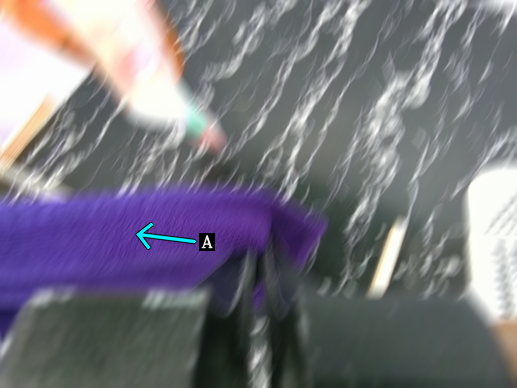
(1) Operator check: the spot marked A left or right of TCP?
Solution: Left
